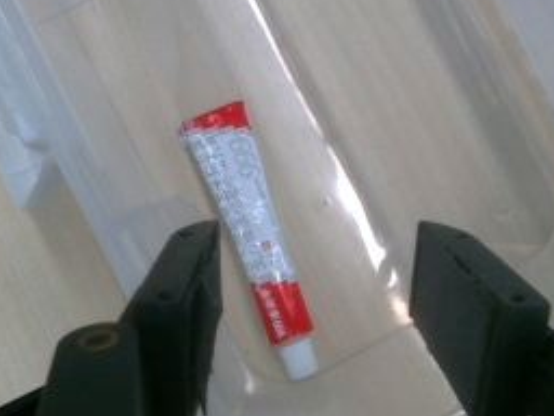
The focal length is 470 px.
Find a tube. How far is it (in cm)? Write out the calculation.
Location: (215, 133)
Edge pixels: (209, 112), (297, 378)
Span in pixels = √((297 - 209)² + (378 - 112)²) = 280 px
Physical span ≈ 12.9 cm
Distance from the camera = focal length × physical span / span in pixels = 470 × 12.9 / 280 = 21.7 cm
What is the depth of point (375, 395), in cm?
22.7
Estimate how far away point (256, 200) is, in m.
0.215
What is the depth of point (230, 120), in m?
0.222
